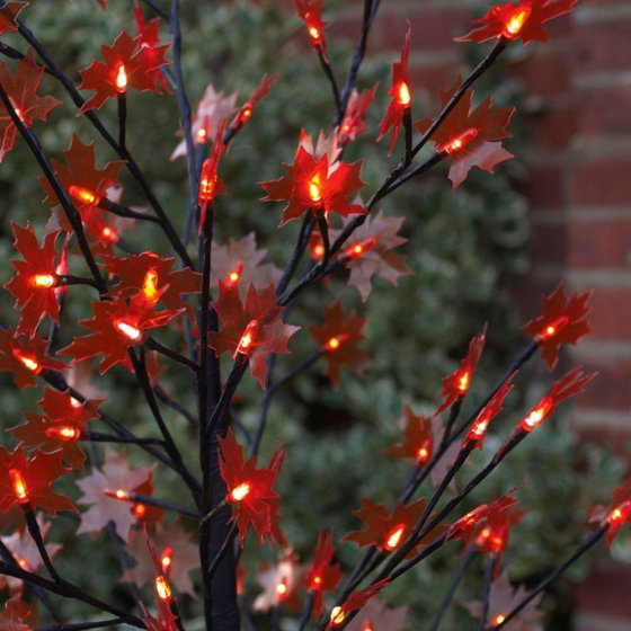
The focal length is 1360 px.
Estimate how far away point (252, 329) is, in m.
0.677
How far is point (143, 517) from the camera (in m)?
0.856
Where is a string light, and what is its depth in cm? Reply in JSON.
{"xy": [247, 339], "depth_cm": 67.7}
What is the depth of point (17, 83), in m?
0.727
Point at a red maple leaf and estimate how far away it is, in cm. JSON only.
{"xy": [398, 96], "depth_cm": 69.1}
